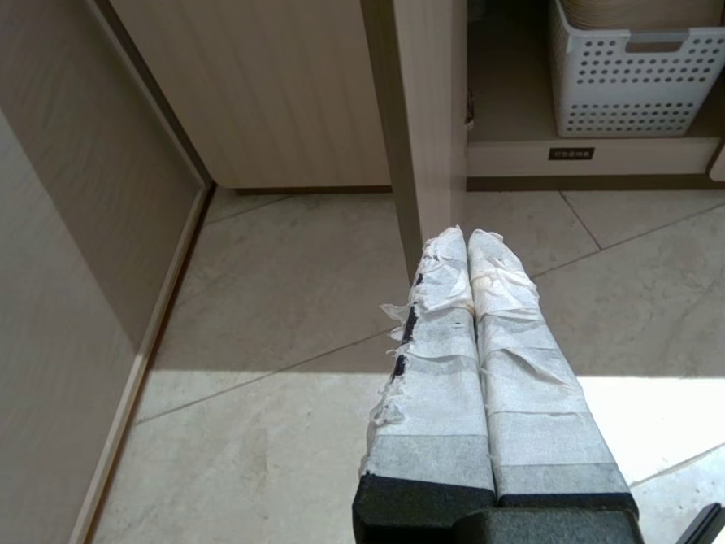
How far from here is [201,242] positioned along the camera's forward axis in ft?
3.146

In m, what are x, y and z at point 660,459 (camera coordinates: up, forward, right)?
(-0.243, 0.635, 0.387)

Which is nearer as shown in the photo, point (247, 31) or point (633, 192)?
point (247, 31)

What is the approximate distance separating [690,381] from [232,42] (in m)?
0.772

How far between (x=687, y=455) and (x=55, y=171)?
0.853 m

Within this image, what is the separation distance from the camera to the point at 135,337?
804 mm

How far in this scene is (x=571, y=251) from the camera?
2.721 feet

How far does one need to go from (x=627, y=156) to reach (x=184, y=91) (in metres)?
0.688

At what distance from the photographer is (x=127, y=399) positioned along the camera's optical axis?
77.9 cm

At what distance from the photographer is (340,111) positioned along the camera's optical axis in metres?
0.783

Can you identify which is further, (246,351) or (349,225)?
(349,225)

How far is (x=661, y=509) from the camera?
602 mm

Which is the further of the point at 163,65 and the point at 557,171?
the point at 557,171

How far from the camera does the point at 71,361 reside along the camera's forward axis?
679 mm

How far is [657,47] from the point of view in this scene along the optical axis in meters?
0.701

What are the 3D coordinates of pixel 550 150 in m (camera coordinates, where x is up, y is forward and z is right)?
(0.197, 0.821, 0.304)

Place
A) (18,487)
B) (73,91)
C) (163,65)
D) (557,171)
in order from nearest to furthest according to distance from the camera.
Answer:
(18,487)
(73,91)
(163,65)
(557,171)

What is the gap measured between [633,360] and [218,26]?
0.720 metres

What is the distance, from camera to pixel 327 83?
74.4cm

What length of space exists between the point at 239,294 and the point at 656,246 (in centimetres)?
68.4

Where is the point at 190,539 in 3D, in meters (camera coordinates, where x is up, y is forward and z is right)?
(-0.339, 0.683, -0.215)

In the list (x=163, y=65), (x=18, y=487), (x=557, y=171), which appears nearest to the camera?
(x=18, y=487)

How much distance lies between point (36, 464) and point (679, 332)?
0.845m
